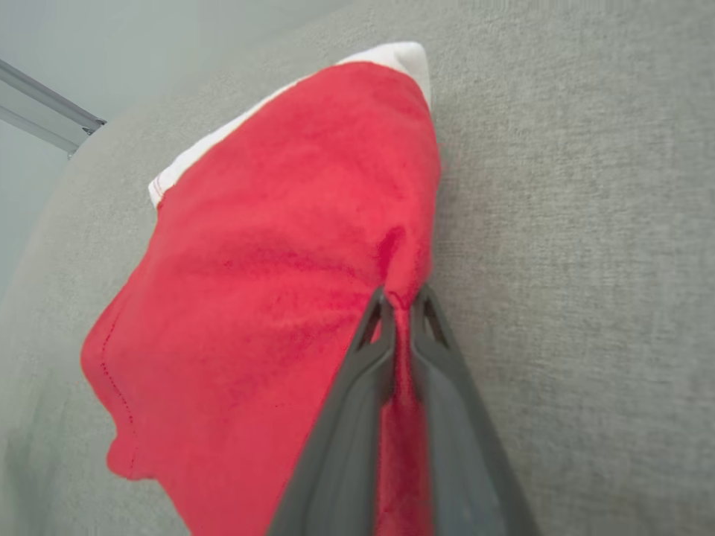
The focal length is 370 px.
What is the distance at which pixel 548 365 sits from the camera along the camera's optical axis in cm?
10.6

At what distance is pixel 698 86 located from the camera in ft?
0.355

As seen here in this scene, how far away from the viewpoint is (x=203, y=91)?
13.29 inches

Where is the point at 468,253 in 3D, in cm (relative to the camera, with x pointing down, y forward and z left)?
(-0.5, 13.2, -4.1)

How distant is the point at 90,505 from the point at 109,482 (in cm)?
2.6

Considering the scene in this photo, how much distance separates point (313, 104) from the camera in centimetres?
13.2

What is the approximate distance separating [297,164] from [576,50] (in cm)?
12.0

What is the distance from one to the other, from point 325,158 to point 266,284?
49mm

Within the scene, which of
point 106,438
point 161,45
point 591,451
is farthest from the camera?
point 161,45

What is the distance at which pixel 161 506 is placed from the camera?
0.181 m

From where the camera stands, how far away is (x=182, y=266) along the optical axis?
0.147 metres

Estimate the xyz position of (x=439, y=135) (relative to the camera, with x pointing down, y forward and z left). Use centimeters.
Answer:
(-5.9, 16.0, -3.7)

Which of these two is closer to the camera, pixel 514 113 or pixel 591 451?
pixel 591 451

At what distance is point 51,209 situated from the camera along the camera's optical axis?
0.478 metres

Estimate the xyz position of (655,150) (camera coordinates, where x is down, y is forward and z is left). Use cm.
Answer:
(-3.8, 10.9, -9.6)

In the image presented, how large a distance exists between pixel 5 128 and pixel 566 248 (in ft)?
4.355

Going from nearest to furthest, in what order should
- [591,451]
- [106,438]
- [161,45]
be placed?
[591,451]
[106,438]
[161,45]

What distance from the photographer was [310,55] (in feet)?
0.838

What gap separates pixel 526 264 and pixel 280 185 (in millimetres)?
91

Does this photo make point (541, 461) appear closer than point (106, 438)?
Yes

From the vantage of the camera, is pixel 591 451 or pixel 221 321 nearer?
pixel 591 451

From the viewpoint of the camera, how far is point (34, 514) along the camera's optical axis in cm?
26.4
